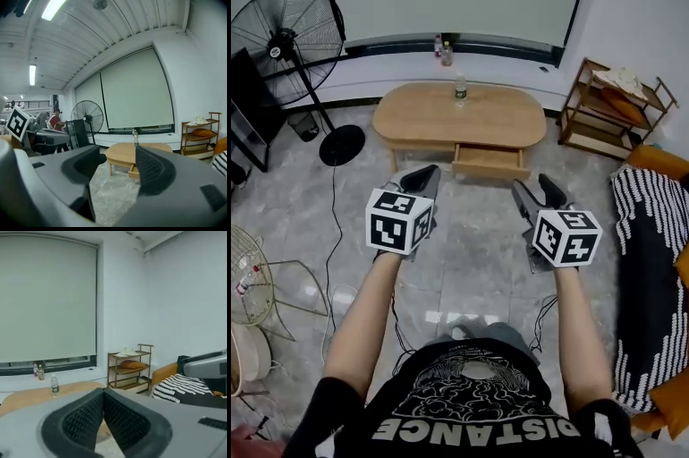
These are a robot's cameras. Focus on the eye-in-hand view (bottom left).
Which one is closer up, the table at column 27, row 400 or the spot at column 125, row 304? That's the table at column 27, row 400.
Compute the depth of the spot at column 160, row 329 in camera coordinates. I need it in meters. Estimated at 1.990 meters.
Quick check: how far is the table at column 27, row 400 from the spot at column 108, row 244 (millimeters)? Best guess: 2477 millimeters.
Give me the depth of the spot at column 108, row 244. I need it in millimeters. Roughly 1441 millimeters.
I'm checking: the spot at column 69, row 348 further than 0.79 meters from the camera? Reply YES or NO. YES
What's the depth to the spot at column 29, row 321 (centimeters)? 119.0 centimeters or so.
